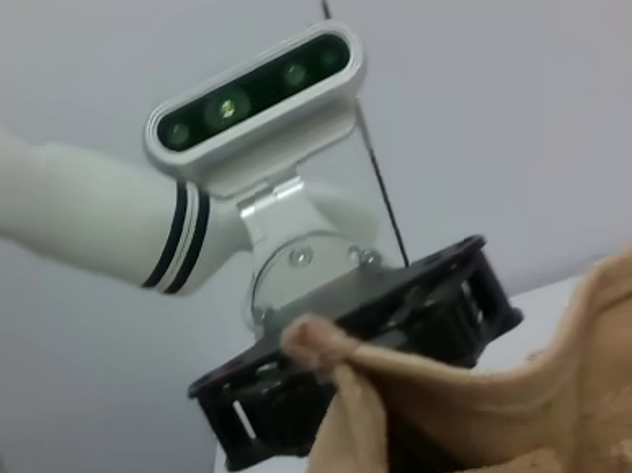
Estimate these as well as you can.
Q1. how far away is the spot at (204, 366) from the camera in this shot
Use centimetres.
A1. 87.4

Q2. how far away is the spot at (605, 193) from the camera in this shot
Use centimetres.
A2. 87.4

Q3. how far away is the spot at (587, 7) from the camera in this shot
Use centimetres.
A3. 81.9

Q4. how far away is the spot at (343, 41) from the camera in this shot
Use centimetres.
A4. 36.6

Q5. how far away is the spot at (203, 18) from the camera in this shot
Use centimetres.
A5. 78.8

Q6. how far away is the spot at (627, 194) from the camera in this shot
Use centimetres.
A6. 87.6

Q7. Estimate how far from the lens the spot at (62, 0) is. Use centimetres.
A7. 77.2

Q8. What's the length of the vector from the spot at (605, 193) to the spot at (62, 0)? Use centimetres.
A8. 48.4

